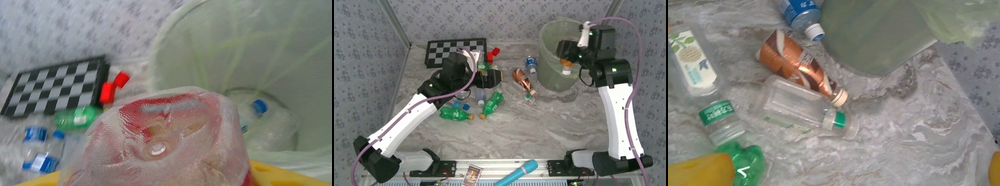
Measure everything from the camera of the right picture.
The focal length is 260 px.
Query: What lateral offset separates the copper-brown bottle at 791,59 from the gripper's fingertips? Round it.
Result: left: 11 centimetres
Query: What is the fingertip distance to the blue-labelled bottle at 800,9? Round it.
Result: 40 centimetres
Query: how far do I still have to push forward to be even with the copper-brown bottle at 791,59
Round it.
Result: 29 centimetres
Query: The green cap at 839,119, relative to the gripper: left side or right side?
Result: left
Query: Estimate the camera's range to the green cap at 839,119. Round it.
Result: 40 centimetres
